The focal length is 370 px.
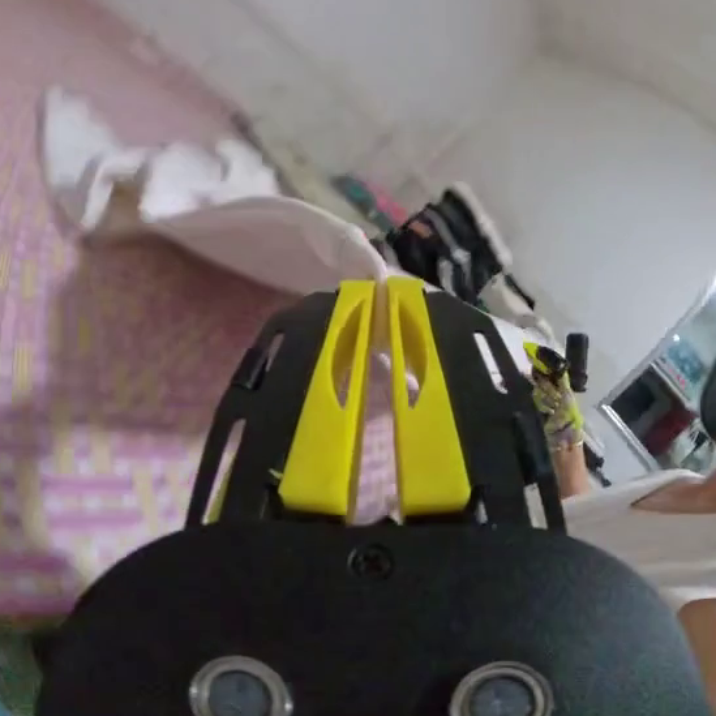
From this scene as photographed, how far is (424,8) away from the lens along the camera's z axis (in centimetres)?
150.9

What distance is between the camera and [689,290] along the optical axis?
1564mm

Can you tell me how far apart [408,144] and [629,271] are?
1.72 metres

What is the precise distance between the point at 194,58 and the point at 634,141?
8.969 ft

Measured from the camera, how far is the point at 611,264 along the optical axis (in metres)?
1.82

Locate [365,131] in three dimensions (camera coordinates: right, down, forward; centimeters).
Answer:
(3.1, -145.7, 208.5)

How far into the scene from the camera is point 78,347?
256mm

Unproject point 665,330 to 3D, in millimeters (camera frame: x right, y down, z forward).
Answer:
(1738, -67, 1644)

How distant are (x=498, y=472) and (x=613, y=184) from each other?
2577mm

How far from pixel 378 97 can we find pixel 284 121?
2.077 feet

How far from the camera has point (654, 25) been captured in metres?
1.09

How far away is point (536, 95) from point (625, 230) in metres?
1.28

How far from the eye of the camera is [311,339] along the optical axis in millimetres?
97

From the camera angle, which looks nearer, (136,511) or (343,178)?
(136,511)

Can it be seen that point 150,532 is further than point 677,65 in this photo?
No

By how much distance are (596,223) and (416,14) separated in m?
1.73

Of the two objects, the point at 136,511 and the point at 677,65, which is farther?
the point at 677,65

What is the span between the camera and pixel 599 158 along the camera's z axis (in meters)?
1.84

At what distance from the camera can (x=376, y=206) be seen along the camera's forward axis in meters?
2.14

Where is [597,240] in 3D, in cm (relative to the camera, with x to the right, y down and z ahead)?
(146.3, -65.7, 185.7)

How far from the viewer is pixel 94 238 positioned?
0.33 meters
